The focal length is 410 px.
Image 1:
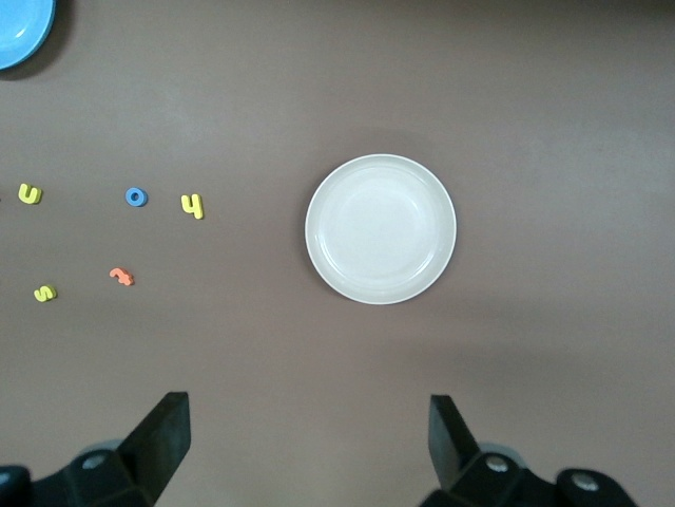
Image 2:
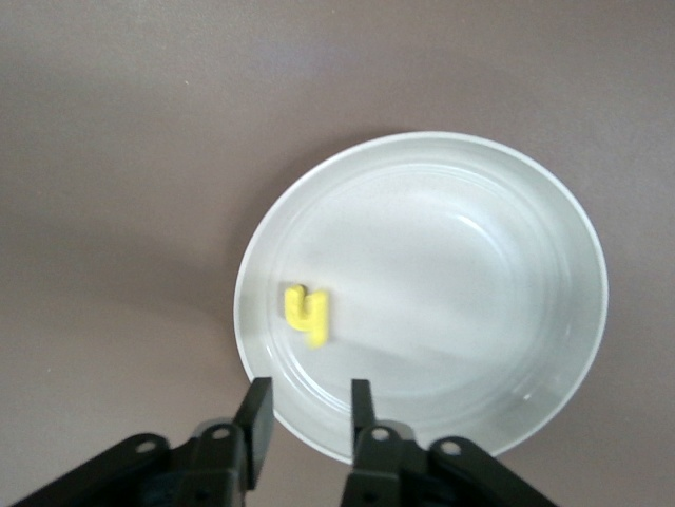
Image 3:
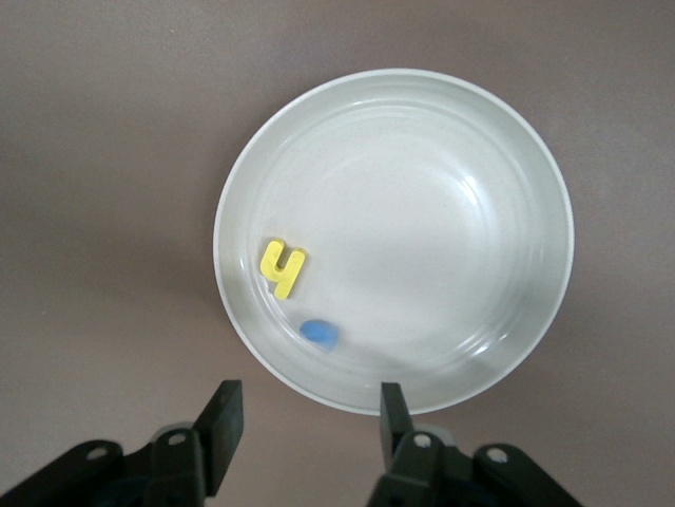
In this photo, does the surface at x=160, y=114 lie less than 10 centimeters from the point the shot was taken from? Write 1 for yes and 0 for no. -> 0
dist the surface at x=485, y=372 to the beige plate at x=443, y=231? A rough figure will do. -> 9 centimeters.
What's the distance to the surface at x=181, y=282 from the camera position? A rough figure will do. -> 26 centimeters.
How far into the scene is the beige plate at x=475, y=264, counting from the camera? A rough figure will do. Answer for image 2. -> 23 centimeters.
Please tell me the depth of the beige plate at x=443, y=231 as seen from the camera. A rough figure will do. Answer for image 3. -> 24 centimeters.
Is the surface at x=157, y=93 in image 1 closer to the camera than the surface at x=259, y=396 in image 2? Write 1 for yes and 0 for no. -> 0
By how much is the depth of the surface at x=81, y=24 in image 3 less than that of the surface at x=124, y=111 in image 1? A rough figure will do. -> 32 centimeters.
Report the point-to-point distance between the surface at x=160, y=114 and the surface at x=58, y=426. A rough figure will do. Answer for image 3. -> 24 centimeters.
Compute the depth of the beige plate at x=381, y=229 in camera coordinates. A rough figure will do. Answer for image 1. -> 56 centimeters.
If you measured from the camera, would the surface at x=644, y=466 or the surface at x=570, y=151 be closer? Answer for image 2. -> The surface at x=570, y=151.
